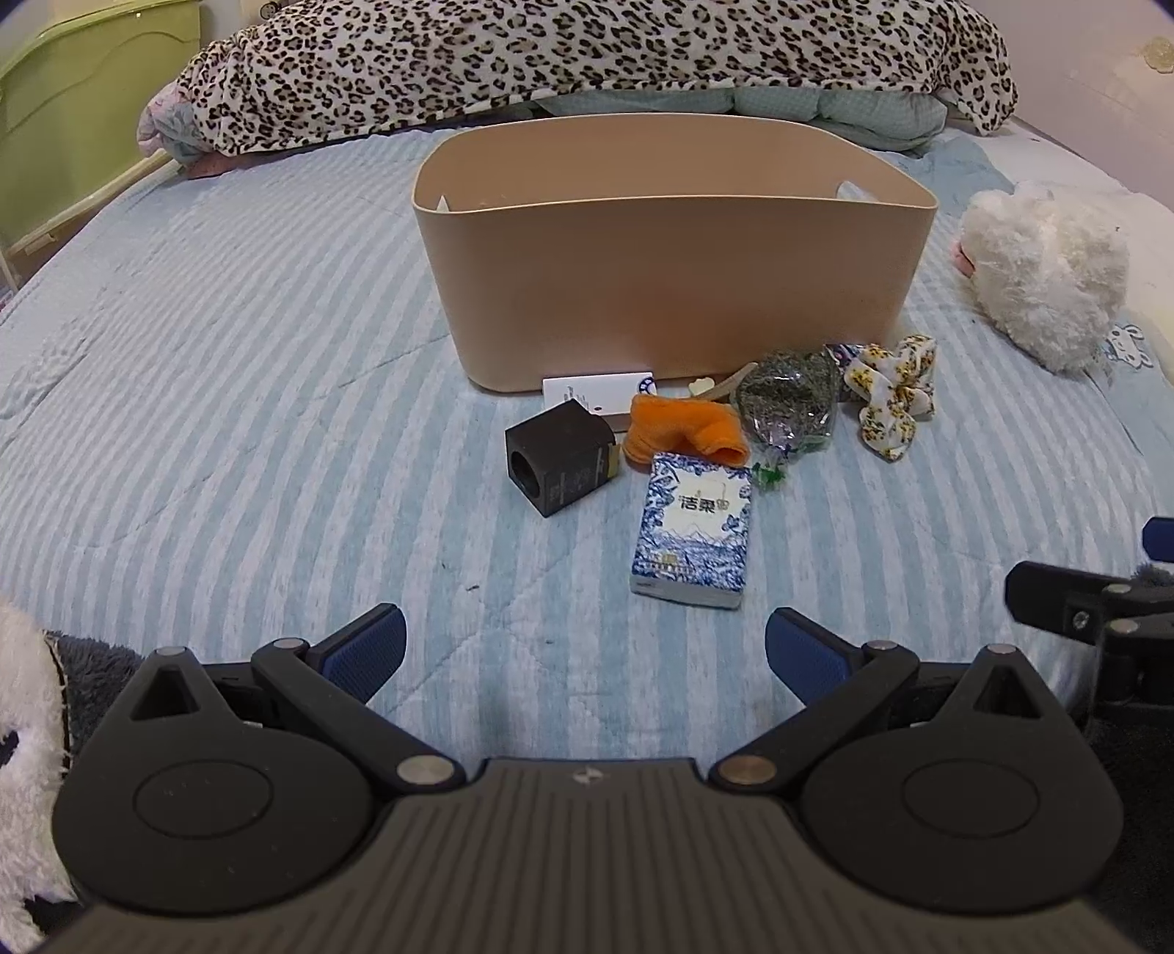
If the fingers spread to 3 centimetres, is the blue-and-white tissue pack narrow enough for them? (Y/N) N
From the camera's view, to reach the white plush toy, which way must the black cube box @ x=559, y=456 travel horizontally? Right
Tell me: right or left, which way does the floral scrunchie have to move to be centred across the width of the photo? Left
